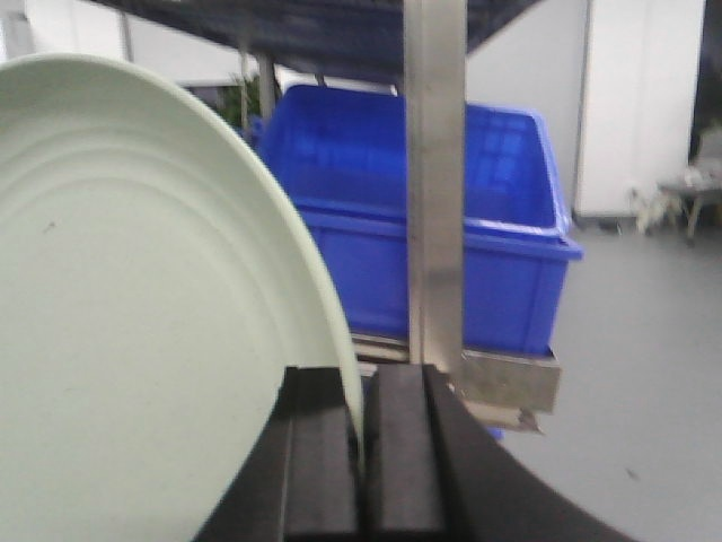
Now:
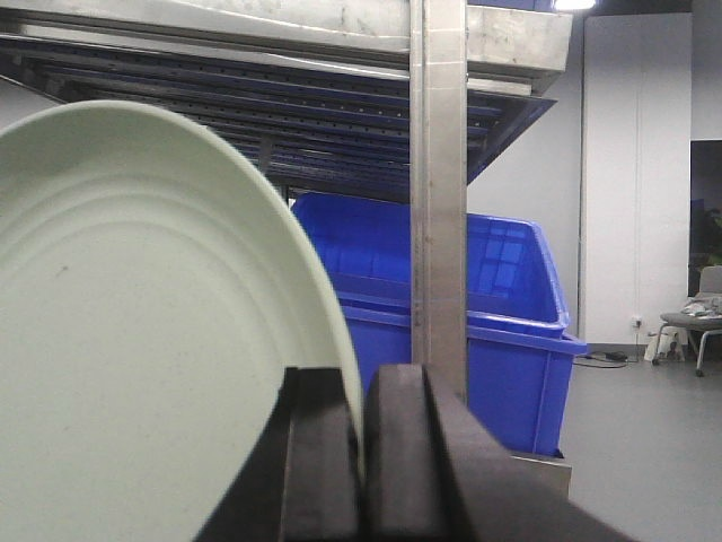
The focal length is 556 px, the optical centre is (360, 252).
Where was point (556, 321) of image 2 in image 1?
[554, 226]
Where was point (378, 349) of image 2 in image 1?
[373, 264]
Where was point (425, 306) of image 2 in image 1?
[421, 221]
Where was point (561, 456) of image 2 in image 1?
[551, 354]
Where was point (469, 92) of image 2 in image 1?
out of view
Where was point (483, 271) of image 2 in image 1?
[481, 164]
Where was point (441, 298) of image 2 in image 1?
[437, 213]
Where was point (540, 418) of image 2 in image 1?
[533, 321]
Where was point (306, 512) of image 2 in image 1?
on the gripper
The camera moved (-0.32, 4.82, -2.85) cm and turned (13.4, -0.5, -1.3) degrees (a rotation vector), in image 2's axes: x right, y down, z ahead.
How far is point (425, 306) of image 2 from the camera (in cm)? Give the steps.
In image 1: (421, 221)
Lens distortion: small
Corrected for the turn = (421, 221) rotated by (-13.4, 0.5, 1.3) degrees = (426, 354)
Disparity in y = 354 - 306 = 48 px
Pixels from centre = 354 - 252 = 102 px
Depth = (focal length × move down - pixels from centre × move ahead) / disparity = (556 × 4.82 - 102 × (-2.85)) / 48 = (2679.92 - (-290.7)) / 48 = 2970.62 / 48 = 61.9 cm
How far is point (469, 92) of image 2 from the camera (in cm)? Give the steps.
In image 1: out of view, so can't triangulate
Depth by eye ≈ 68.3 cm
